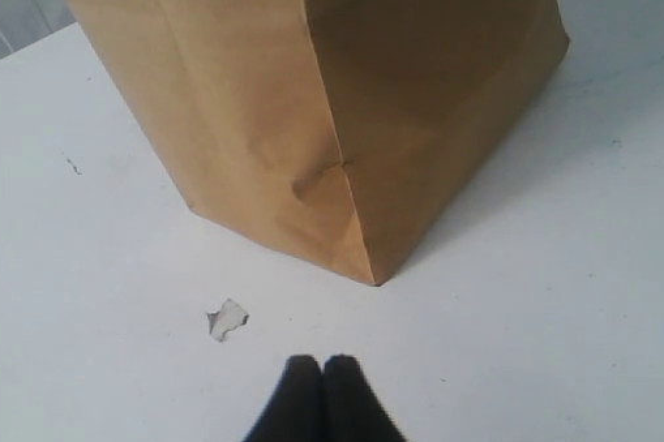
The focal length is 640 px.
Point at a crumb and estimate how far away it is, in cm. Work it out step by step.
Pixel: (227, 321)
Opposite edges: (209, 331), (242, 306)
Span in pixels = √((242 − 209)² + (331 − 306)²) = 41 px
Physical span ≈ 2.1 cm
Depth = focal length × physical span ÷ span in pixels = 640 × 2.1 ÷ 41 = 32.8 cm
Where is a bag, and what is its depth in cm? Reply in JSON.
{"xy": [328, 91], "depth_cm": 22.8}
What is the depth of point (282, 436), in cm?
8.7
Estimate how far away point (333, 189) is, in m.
0.27
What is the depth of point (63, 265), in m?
0.39
